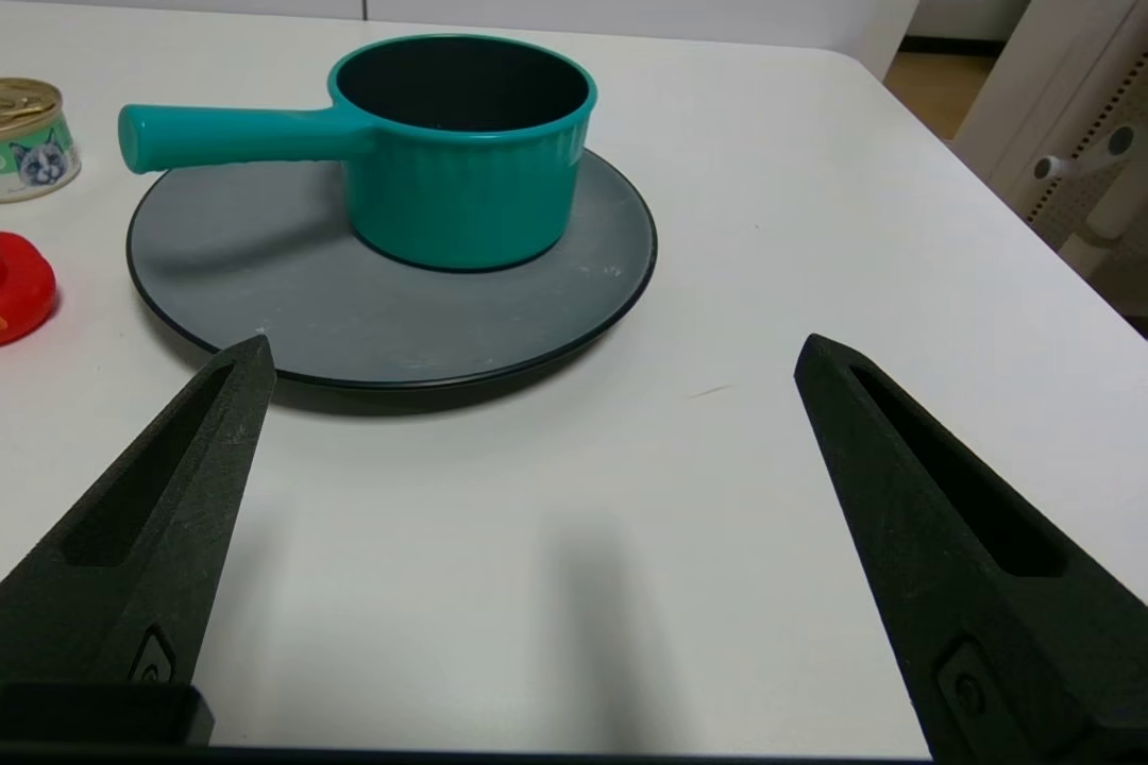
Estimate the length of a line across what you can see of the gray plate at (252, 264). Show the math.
Actual size ≈ 20.2 cm
Edge pixels: (134, 282), (654, 265)
Apparent size = sqrt((654 - 134)^2 + (282 - 265)^2) = 520 px
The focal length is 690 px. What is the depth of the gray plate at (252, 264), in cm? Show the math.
Distance from the camera = focal length * actual size / apparent size = 690 * 20.2 / 520 = 26.8 cm
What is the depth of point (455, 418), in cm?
24.7
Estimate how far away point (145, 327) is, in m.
0.278
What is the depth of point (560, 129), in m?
0.261
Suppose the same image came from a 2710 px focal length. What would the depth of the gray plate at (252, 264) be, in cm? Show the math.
Distance from the camera = focal length * actual size / apparent size = 2710 * 20.2 / 520 = 105.3 cm
